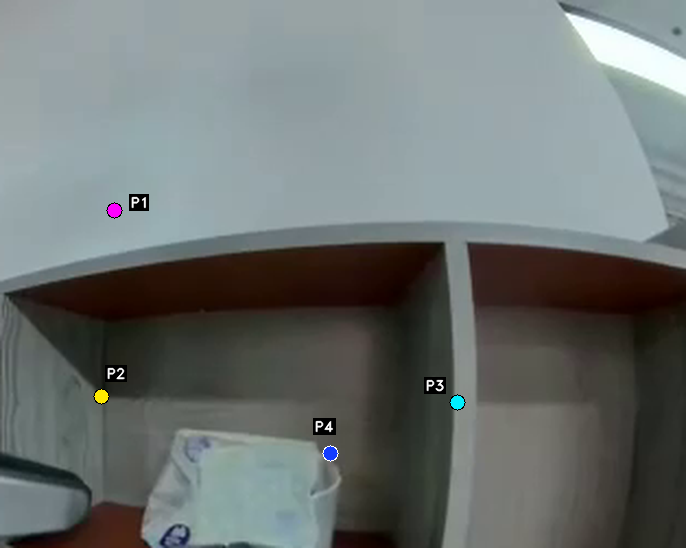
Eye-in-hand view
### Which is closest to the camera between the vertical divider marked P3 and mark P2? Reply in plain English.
Measured from the camera, the closer of the vertical divider marked P3 and mark P2 is the vertical divider marked P3.

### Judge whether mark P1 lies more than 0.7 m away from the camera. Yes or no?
no

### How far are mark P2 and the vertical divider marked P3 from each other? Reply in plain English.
The real-world distance between mark P2 and the vertical divider marked P3 is approximately 0.320 m.

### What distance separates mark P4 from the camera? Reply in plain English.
The range from the camera to mark P4 is 0.256 m.

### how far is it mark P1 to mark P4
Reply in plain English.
Mark P1 and mark P4 sit about 0.345 m from each other.

